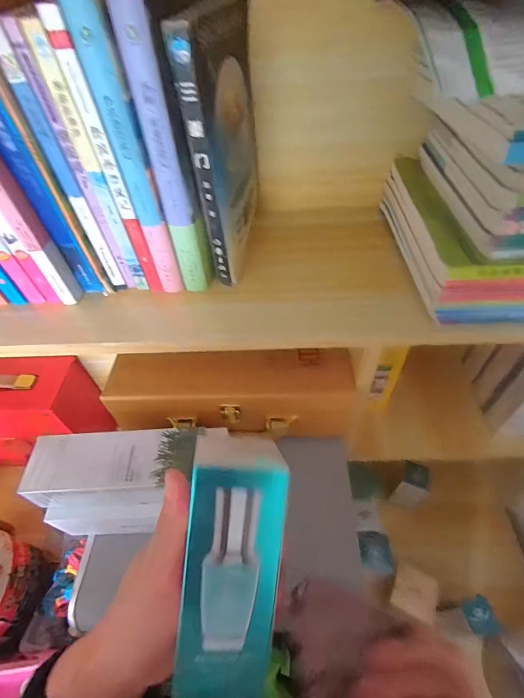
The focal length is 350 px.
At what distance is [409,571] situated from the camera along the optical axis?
602mm

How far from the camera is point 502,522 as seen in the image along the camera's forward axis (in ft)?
2.24

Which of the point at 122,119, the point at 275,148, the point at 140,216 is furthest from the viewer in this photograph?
the point at 275,148

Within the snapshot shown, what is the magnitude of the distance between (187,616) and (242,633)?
29 mm

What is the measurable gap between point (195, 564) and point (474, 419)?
53.1 centimetres

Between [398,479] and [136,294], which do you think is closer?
[136,294]

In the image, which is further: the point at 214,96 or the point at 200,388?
the point at 200,388

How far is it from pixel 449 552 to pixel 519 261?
26.19 inches

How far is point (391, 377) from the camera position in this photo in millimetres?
489

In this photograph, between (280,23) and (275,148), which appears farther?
(275,148)

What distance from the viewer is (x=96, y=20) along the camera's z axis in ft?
0.69

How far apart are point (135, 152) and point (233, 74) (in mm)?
111

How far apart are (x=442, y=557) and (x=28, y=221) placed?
0.87 meters

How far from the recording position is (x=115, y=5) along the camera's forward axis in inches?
8.09

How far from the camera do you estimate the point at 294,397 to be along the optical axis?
0.40 meters

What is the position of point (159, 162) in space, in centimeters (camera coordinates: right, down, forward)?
(-7.7, -14.1, 27.0)

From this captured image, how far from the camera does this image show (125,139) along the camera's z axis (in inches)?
10.15

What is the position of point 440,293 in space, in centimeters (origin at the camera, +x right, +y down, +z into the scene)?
(14.8, -4.6, 29.4)

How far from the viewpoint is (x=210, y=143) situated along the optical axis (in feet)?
0.89

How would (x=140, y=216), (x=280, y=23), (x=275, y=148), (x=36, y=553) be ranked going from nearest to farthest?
(x=140, y=216) < (x=280, y=23) < (x=275, y=148) < (x=36, y=553)

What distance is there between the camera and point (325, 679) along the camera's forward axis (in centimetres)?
17.8

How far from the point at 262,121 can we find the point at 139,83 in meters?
0.19

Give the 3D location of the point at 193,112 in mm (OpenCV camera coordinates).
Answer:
(-48, -166, 251)
